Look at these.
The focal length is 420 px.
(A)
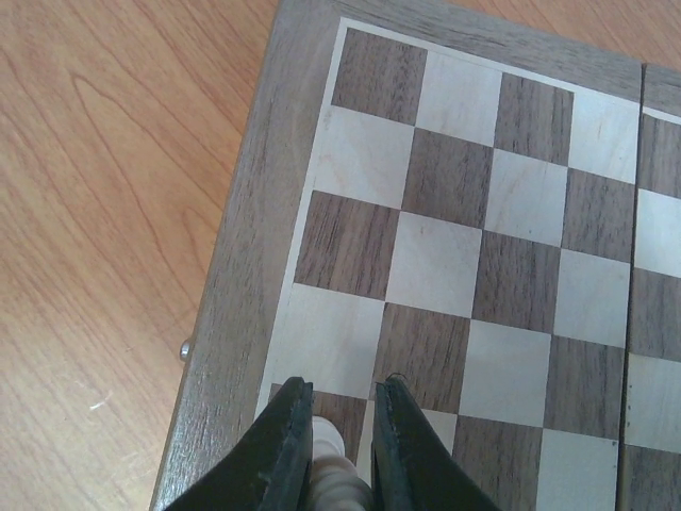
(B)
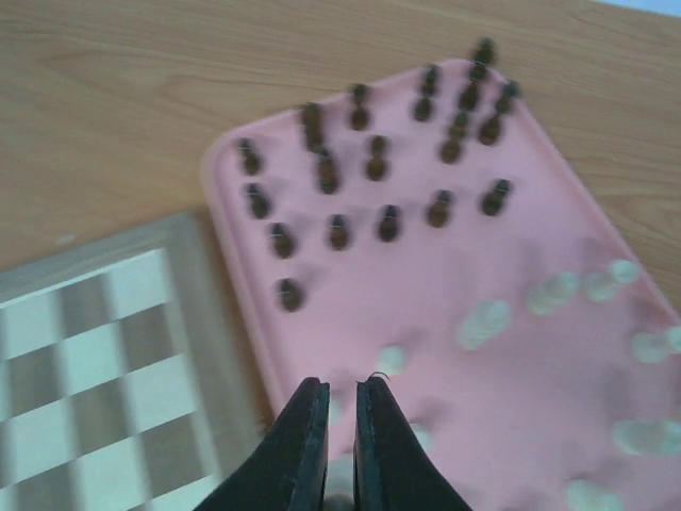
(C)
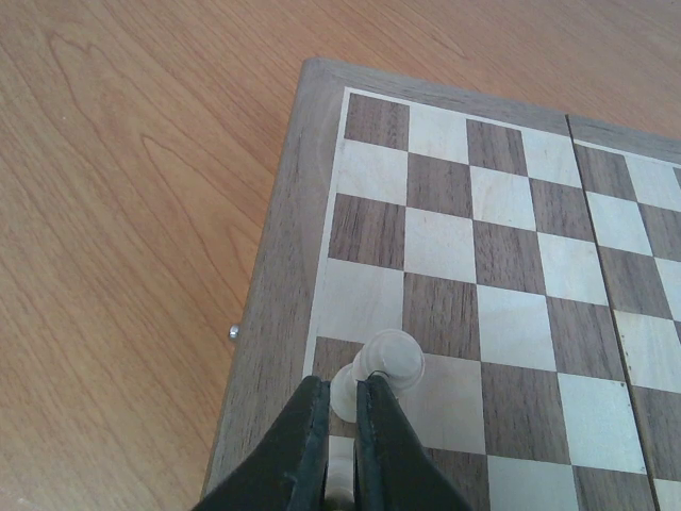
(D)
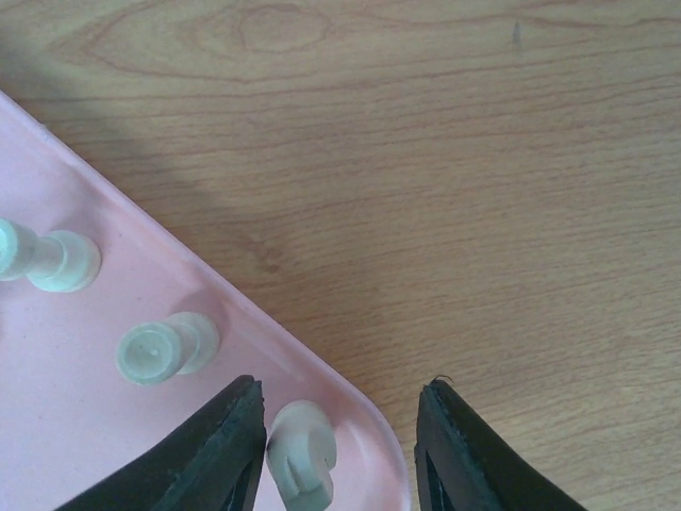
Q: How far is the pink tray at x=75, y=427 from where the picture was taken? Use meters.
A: about 0.111 m
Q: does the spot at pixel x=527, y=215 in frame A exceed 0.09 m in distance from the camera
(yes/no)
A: yes
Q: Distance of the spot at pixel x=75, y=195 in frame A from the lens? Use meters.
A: about 0.146 m
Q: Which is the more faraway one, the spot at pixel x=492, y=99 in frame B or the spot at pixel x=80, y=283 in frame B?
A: the spot at pixel x=492, y=99 in frame B
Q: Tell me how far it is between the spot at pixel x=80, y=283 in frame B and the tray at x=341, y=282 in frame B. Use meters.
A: about 0.149 m
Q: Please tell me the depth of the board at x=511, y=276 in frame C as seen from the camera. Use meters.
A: about 0.169 m
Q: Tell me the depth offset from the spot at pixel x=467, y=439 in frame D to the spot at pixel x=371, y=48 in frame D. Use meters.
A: about 0.069 m
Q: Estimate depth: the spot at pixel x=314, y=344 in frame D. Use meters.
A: about 0.121 m
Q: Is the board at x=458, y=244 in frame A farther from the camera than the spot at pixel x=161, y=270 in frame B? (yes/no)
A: no
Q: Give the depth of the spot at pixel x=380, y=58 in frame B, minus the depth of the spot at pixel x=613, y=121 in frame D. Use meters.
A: 0.194 m
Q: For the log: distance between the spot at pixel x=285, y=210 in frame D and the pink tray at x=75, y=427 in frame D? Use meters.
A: about 0.083 m
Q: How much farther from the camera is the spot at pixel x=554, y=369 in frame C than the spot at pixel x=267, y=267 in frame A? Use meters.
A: 0.023 m
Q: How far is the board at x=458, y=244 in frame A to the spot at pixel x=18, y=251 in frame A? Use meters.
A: about 0.149 m
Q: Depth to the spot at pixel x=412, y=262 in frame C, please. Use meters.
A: about 0.164 m
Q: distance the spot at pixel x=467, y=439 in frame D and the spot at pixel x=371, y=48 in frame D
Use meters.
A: about 0.118 m
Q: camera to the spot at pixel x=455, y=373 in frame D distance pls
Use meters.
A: about 0.122 m
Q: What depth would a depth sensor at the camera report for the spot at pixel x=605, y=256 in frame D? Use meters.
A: about 0.130 m
